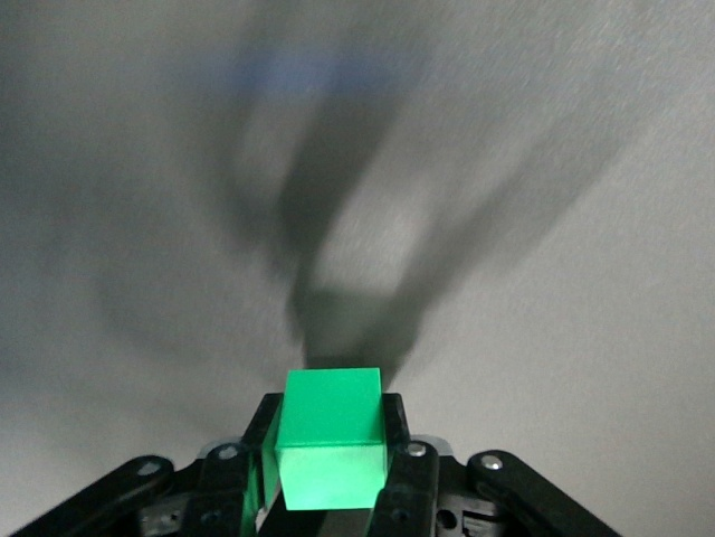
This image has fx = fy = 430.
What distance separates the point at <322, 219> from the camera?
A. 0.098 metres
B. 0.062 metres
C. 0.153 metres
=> C. 0.153 metres
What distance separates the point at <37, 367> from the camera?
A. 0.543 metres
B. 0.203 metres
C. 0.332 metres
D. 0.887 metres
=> B. 0.203 metres
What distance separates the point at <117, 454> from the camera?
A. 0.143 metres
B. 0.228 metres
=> B. 0.228 metres
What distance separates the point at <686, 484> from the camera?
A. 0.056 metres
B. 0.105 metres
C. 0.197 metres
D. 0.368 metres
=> C. 0.197 metres
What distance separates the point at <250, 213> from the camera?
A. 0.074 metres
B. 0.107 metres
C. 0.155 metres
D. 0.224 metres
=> C. 0.155 metres
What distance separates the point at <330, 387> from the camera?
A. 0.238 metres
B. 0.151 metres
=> B. 0.151 metres
